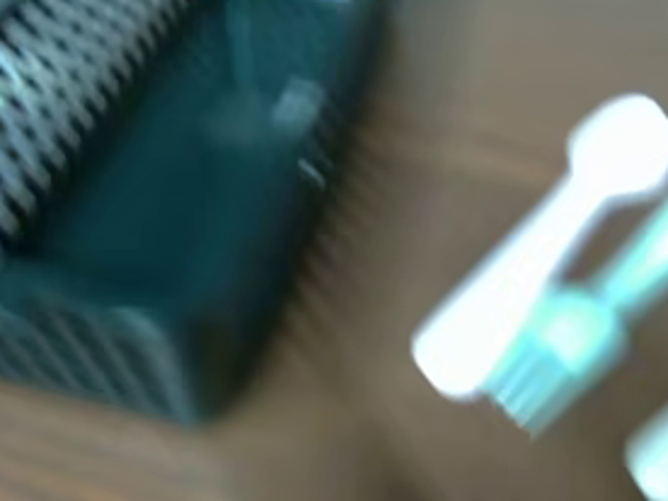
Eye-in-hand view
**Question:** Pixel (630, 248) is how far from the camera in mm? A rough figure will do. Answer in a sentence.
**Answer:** Pixel (630, 248) lies at roughly 296 millimetres from the camera.

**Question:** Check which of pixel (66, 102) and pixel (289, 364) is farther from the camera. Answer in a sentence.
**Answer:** Depth comparison of pixel (66, 102) and pixel (289, 364): the farther is pixel (66, 102).

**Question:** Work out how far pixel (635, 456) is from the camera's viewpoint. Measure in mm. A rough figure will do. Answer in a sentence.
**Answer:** Pixel (635, 456) is at a depth of 244 millimetres.

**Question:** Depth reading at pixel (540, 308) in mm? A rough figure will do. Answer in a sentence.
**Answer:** Pixel (540, 308) has a depth from the camera of 280 millimetres.

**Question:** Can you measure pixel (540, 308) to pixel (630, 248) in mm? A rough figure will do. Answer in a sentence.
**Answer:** Measured point to point, pixel (540, 308) and pixel (630, 248) are 47 millimetres apart.

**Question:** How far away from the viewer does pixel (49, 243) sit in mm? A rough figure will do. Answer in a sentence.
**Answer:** The scene depth at pixel (49, 243) is 310 millimetres.

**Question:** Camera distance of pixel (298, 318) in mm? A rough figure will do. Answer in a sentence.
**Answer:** The distance between the camera and pixel (298, 318) comes out to 283 millimetres.

